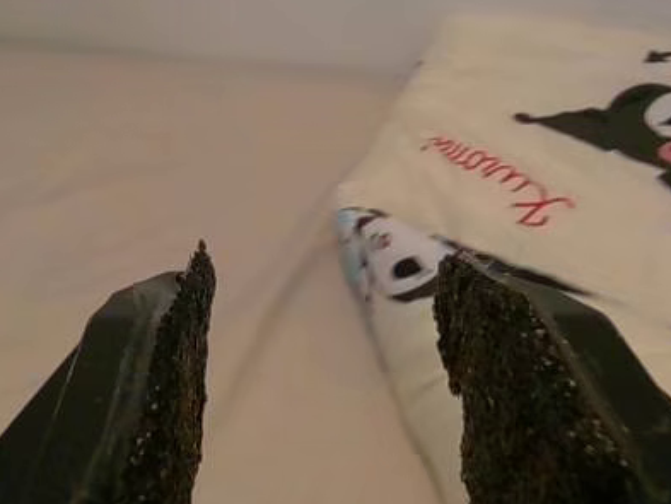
Does the spot at <330, 62> sit beyond the 50 cm mark from the camera? Reply YES or NO.

YES.

Does the spot at <504, 492> sit beyond the 6 cm mark from the camera? Reply YES or NO.

YES.

Does the spot at <461, 337> sit beyond the 7 cm mark from the camera? Reply YES or NO.

YES.

Does the spot at <516, 106> sit beyond the 90 cm mark from the camera? Reply YES or NO.

NO.

Does the spot at <388, 52> sit beyond the 200 cm mark from the camera? Reply YES or NO.

NO.

Does the spot at <589, 279> sit beyond the 30 cm mark from the camera? Reply YES or NO.

YES.

